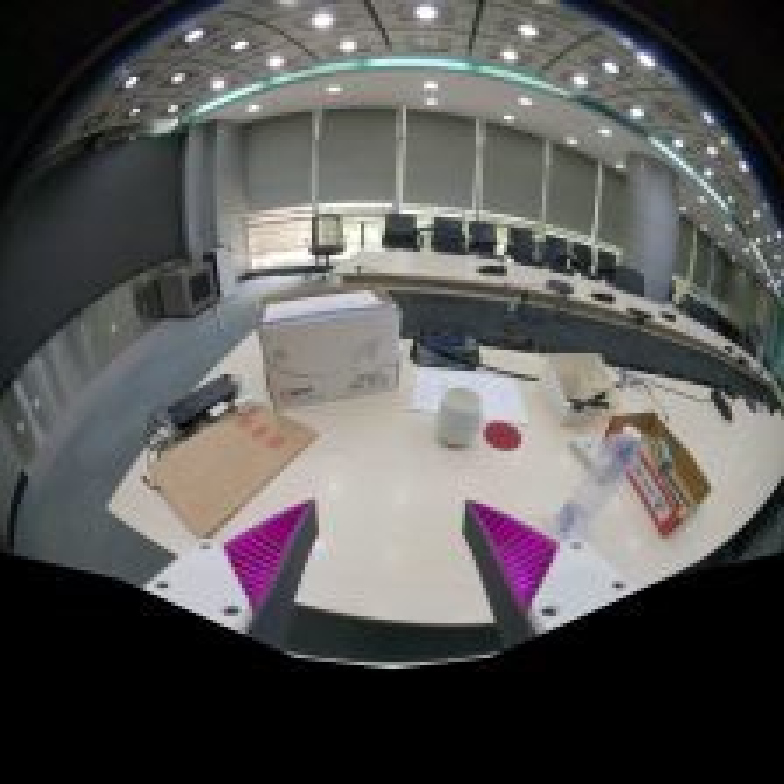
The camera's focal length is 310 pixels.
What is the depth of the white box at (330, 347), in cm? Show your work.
Actual span: about 29.9 cm
Edges: (264, 353), (397, 342)
Apparent span = sqrt((397 - 264)^2 + (353 - 342)^2) = 133 px
Depth = focal length * actual span / apparent span = 310 * 29.9 / 133 = 69.7 cm
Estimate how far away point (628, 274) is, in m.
2.64
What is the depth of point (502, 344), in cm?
203.9
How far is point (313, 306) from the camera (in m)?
0.73
